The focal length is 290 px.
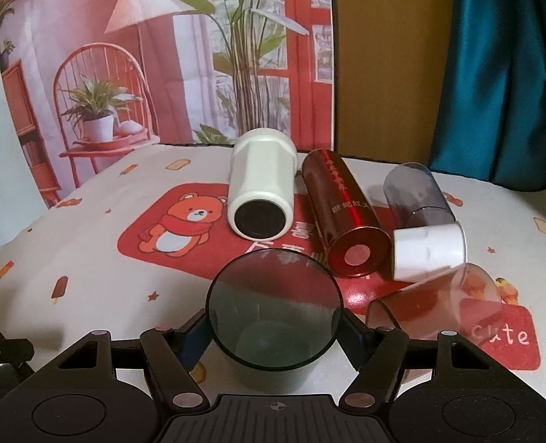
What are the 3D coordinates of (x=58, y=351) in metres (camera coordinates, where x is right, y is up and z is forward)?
(-0.218, -0.124, 0.212)

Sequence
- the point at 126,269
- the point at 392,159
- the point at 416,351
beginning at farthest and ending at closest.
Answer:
the point at 392,159
the point at 126,269
the point at 416,351

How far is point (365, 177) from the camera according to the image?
1.440ft

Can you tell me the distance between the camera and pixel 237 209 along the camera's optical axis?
11.79 inches

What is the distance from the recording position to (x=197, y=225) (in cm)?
36.4

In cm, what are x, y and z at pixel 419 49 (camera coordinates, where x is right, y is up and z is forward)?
(25.8, 31.6, 40.8)

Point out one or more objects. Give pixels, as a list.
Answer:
- smoky cup (275, 325)

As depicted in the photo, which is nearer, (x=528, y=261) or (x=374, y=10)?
(x=528, y=261)

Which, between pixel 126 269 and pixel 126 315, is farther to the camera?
pixel 126 269

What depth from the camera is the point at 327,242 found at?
0.266m

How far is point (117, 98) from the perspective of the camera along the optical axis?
73.0 cm

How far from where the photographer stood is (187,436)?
4.2 centimetres

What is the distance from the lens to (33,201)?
123.4 cm

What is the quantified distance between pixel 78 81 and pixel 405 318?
1020 mm

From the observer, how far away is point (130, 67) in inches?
26.31

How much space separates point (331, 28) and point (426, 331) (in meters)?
0.655

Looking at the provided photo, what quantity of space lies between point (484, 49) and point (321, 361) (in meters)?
0.475

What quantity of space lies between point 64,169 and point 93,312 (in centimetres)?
95.1
